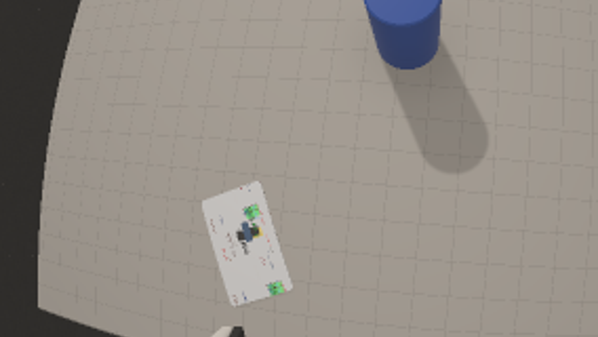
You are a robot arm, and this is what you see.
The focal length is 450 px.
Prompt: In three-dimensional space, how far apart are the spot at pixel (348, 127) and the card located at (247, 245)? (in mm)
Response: 118

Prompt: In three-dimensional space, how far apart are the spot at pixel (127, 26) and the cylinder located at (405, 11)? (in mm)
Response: 282

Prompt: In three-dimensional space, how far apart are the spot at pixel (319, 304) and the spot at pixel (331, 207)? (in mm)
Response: 73

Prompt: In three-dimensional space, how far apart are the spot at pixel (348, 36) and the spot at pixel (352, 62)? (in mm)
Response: 22

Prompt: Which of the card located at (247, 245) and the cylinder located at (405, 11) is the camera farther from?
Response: card

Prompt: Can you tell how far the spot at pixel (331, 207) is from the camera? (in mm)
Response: 327

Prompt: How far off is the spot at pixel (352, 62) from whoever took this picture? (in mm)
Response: 335

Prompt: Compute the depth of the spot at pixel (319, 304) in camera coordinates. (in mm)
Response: 322

